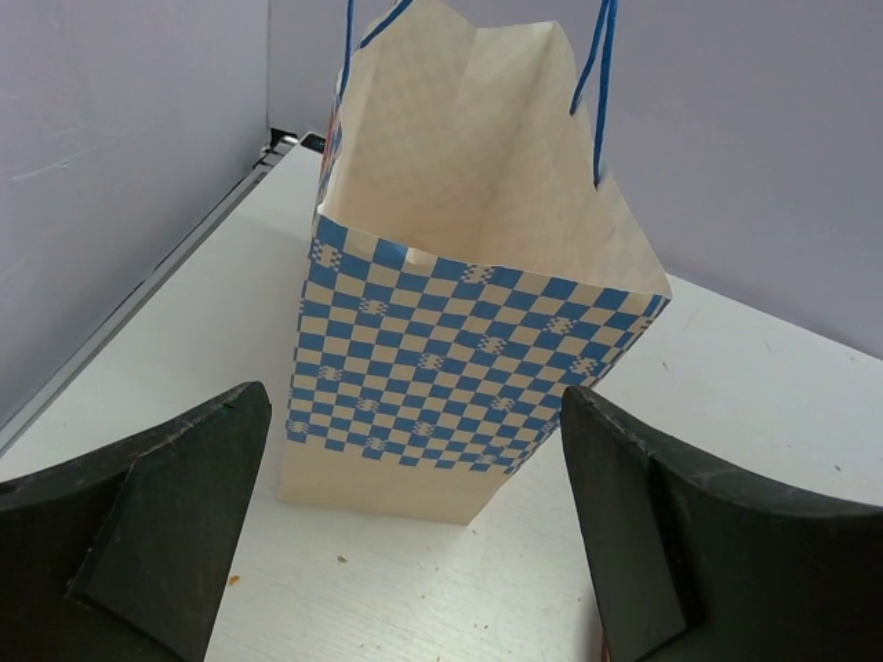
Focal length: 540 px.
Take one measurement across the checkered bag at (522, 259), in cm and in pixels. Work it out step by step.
True size ~ 14.8 cm
Endpoints: (313, 236), (664, 275)
Size in pixels = sqrt((664 - 313)**2 + (275 - 236)**2) = 353 px
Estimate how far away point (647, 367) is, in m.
0.593
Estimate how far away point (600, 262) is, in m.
0.279
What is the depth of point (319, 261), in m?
0.213
